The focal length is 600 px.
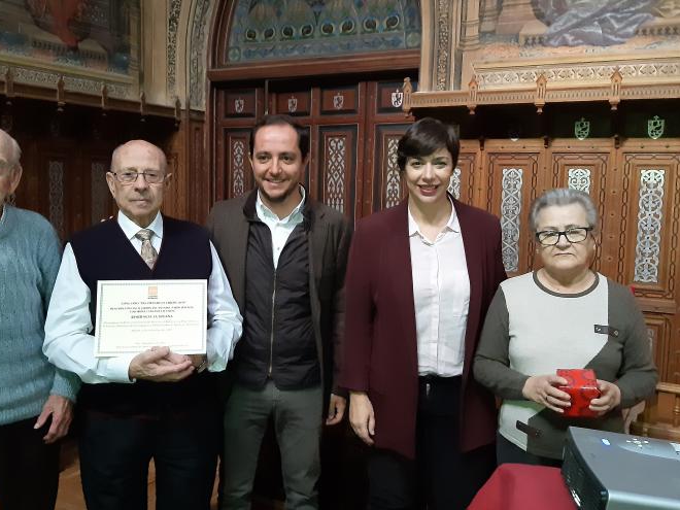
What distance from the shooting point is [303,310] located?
7.07 feet

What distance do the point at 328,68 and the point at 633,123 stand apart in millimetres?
2473

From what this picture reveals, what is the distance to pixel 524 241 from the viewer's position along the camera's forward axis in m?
4.60

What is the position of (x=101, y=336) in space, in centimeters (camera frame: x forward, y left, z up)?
(169, 69, -24)

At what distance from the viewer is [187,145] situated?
228 inches

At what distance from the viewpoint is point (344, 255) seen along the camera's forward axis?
2286mm

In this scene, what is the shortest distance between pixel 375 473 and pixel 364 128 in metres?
3.87

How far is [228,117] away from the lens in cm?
588

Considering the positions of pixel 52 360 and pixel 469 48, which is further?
pixel 469 48

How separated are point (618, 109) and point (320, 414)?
10.8 feet

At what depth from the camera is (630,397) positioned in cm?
166

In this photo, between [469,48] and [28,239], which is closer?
[28,239]

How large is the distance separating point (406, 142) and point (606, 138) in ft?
10.00

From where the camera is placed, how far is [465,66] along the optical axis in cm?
471

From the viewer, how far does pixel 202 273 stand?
1.92m

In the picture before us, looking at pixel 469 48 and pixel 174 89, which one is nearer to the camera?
pixel 469 48

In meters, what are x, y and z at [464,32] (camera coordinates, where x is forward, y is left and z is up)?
(4.71, -0.95, 1.72)

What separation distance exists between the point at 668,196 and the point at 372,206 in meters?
2.26

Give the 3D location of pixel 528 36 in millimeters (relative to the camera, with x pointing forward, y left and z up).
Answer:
(4538, -1378, 1610)

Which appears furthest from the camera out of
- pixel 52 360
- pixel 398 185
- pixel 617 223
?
pixel 398 185

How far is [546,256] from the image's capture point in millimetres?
1728

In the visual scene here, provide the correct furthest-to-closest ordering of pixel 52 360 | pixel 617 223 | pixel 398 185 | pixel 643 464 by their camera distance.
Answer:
1. pixel 398 185
2. pixel 617 223
3. pixel 52 360
4. pixel 643 464

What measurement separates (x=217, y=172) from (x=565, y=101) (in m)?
3.26
